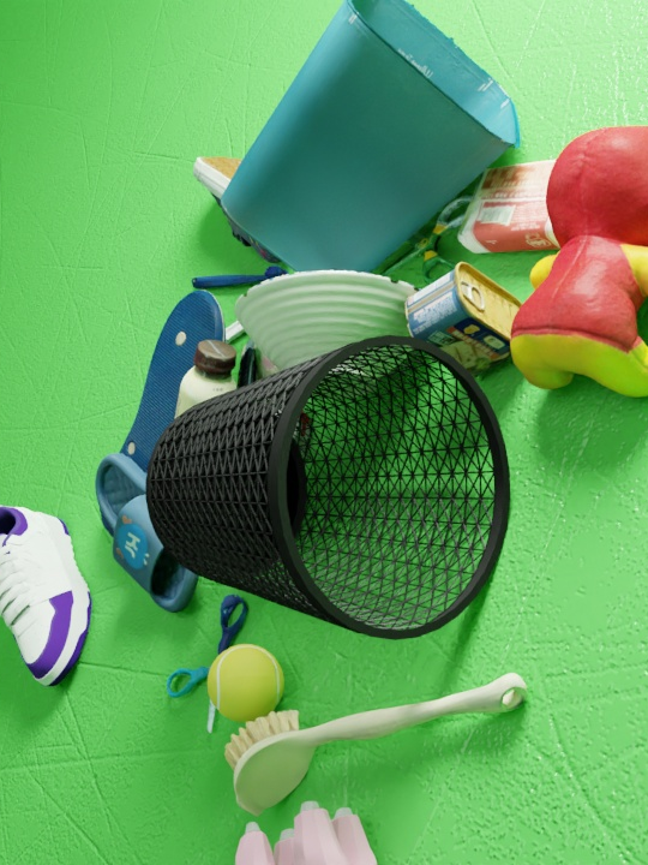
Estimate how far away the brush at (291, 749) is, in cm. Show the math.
Edges: (233, 792), (518, 674)
Real size across the view ≈ 23.4 cm
Size in the image = √((518 − 233)² + (792 − 674)²) = 308 px
Focal length ≈ 1100 px
Distance from the camera = focal length × real size / size in the image = 1100 × 23.4 / 308 = 83.6 cm
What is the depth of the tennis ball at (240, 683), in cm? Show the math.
Edges: (244, 643), (244, 722)
Real size across the view ≈ 6.7 cm
Size in the image = 722 − 643 = 79 px
Distance from the camera = focal length × real size / size in the image = 1100 × 6.7 / 79 = 93.3 cm
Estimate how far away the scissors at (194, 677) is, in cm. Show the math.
Edges: (243, 599), (172, 698)
Real size across the view ≈ 11.3 cm
Size in the image = √((243 − 172)² + (698 − 599)²) = 122 px
Distance from the camera = focal length × real size / size in the image = 1100 × 11.3 / 122 = 101.9 cm
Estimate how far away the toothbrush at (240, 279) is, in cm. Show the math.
Edges: (192, 286), (288, 271)
Real size across the view ≈ 11.1 cm
Size in the image = √((288 − 192)² + (286 − 271)²) = 97 px
Distance from the camera = focal length × real size / size in the image = 1100 × 11.1 / 97 = 125.9 cm
